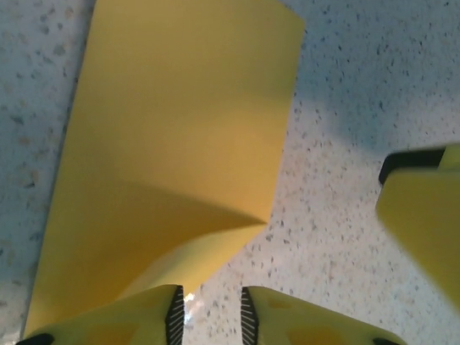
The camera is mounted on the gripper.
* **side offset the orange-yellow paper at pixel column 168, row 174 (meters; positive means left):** 0.018
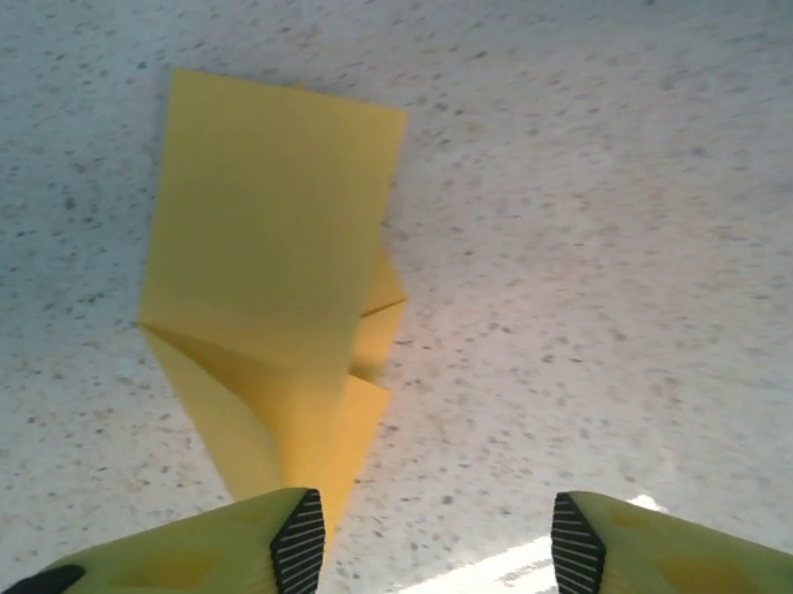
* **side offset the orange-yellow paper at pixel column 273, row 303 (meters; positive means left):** 0.066
